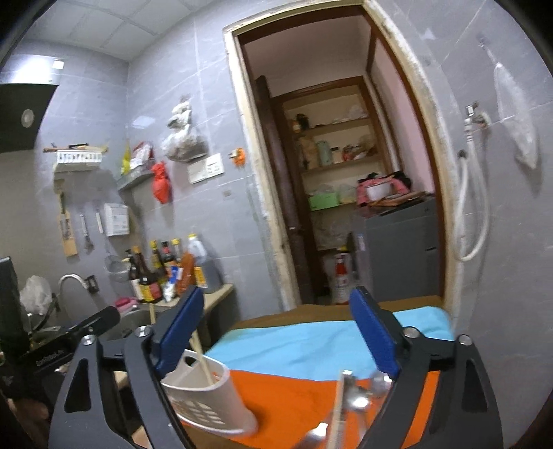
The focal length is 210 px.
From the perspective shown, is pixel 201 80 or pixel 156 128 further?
pixel 156 128

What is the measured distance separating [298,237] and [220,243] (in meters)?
0.709

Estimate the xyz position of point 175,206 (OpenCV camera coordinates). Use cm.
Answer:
(-46.1, -11.3, 91.6)

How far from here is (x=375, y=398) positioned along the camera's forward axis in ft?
0.710

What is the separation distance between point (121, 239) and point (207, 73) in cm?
91.6

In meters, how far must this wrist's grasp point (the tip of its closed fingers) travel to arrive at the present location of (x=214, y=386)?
0.163

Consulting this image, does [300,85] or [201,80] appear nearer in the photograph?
[201,80]

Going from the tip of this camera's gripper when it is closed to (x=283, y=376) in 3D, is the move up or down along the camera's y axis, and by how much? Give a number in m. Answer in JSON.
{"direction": "down", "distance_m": 0.224}

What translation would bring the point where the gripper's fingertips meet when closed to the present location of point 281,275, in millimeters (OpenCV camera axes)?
(26, 141, 705)

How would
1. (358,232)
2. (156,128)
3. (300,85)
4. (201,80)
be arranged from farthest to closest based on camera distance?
(300,85) → (358,232) → (156,128) → (201,80)

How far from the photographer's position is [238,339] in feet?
1.456

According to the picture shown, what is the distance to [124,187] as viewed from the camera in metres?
0.901

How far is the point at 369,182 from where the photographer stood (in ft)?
5.242

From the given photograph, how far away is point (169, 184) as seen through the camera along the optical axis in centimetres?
88.3

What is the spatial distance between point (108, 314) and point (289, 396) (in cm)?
29.3

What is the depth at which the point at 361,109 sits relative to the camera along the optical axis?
1678mm

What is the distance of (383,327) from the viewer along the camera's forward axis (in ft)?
0.243

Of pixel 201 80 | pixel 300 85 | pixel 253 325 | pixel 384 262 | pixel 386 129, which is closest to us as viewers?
pixel 253 325

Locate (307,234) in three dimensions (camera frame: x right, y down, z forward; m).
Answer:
(0.303, 0.035, 1.939)

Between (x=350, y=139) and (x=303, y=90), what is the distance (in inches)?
26.59

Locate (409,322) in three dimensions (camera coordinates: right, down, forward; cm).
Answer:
(26.7, 18.2, 33.0)

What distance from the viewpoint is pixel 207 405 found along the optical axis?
18.2 cm

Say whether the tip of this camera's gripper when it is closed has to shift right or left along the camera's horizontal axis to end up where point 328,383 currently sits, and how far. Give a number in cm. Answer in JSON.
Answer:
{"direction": "right", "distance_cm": 9.0}

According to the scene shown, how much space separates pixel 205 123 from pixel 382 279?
1.179m

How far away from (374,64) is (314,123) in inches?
34.84

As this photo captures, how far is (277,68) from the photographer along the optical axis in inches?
65.97
